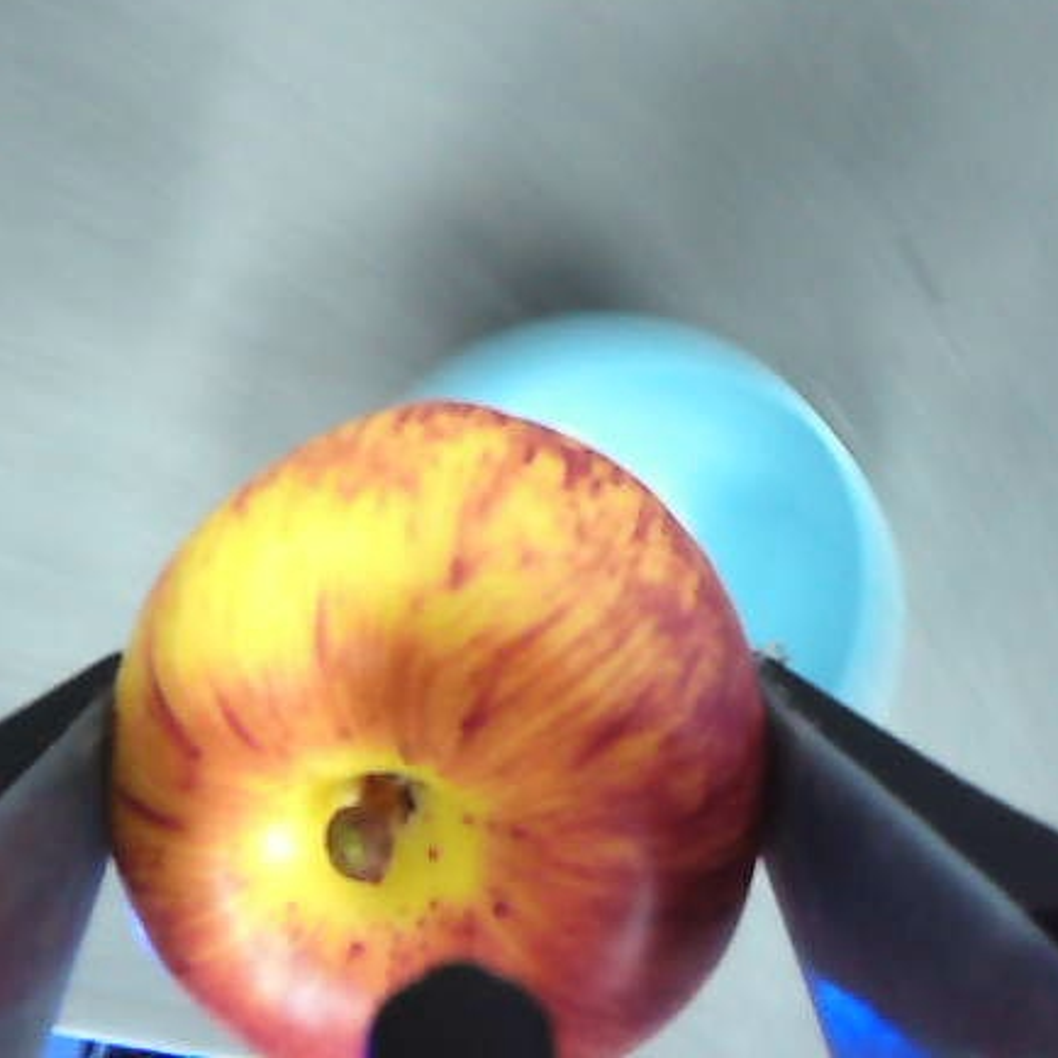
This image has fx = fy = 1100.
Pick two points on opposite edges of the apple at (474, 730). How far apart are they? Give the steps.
Actual size ≈ 6.6 cm
Edges: (115, 730), (764, 730)
Size in pixels = 764 − 115 = 649 px
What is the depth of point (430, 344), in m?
0.289
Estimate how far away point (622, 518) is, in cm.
10.7
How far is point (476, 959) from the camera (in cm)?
10.2
